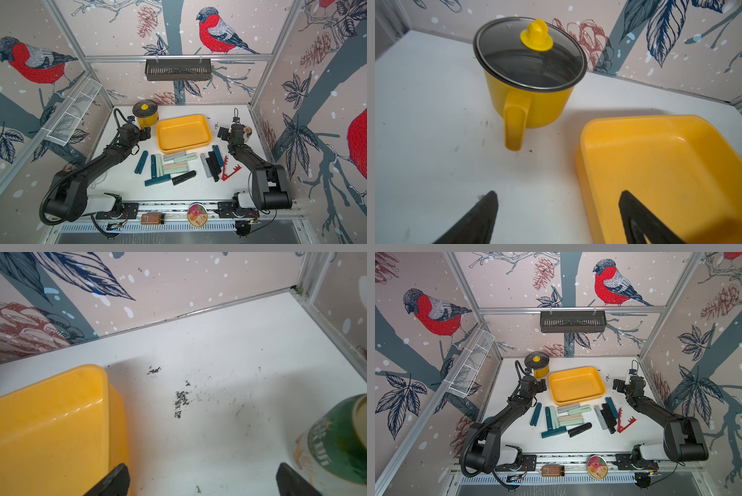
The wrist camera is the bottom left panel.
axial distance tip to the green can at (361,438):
0.6 centimeters
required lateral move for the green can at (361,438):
right
